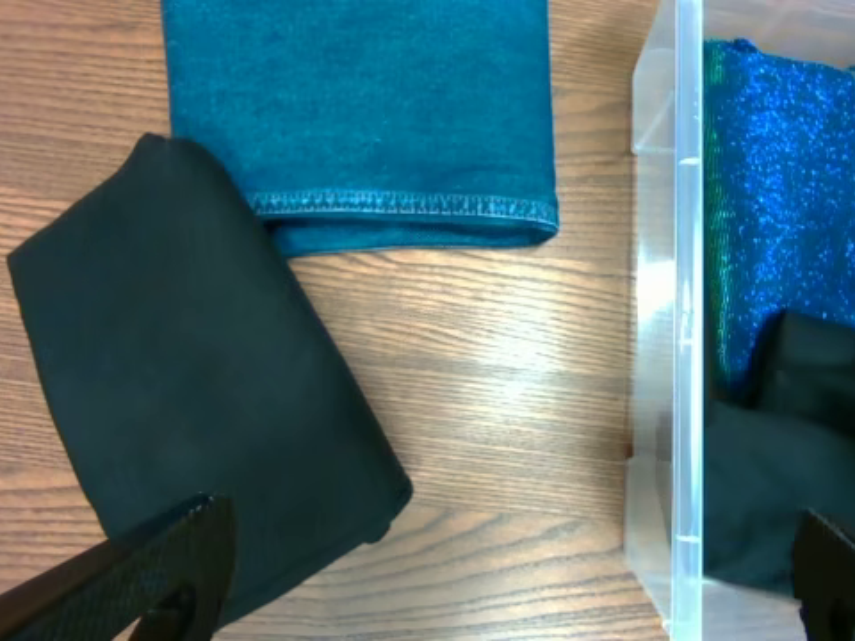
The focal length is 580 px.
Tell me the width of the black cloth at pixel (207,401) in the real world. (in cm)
roughly 14.4 cm
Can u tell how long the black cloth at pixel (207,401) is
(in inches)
roughly 8.9 in
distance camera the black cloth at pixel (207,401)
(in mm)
roughly 296 mm
